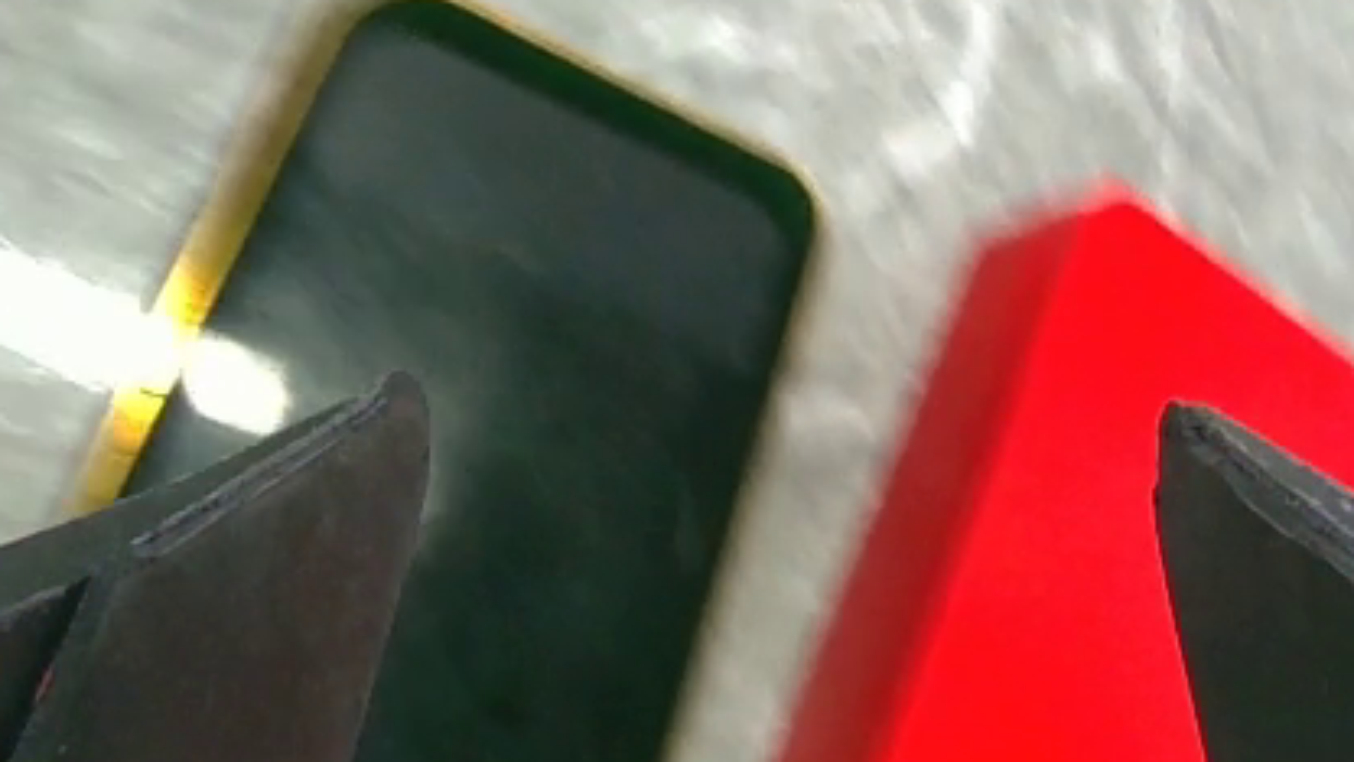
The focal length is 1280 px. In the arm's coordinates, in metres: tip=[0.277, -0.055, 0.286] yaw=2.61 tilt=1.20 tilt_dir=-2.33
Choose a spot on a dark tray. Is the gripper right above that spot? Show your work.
Dark tray: pixel (457, 206)
Going straight down, the gripper lands at: (360, 530)
Offset right in the image ≈ 0.019 m
Offset up in the image ≈ 0.104 m
Image right, in the arm's axes = (cos(yaw), sin(yaw)) = (cos(2.61), sin(2.61)) = (-0.862, 0.507)
Image up, in the arm's axes = (-sin(yaw), cos(yaw)) = (-0.507, -0.862)
Move = offset right × image right + offset up × image up = 0.019 × (-0.862, 0.507) + 0.104 × (-0.507, -0.862) = (-0.069, -0.080) m
Goal = tip + move = (0.277, -0.055) + (-0.069, -0.080) = (0.208, -0.135) m
Distance to move = √((-0.069)² + (-0.080)²) = 0.106 m
Lined up (within 0.02 m)? 0.106 ≥ 0.02, so no
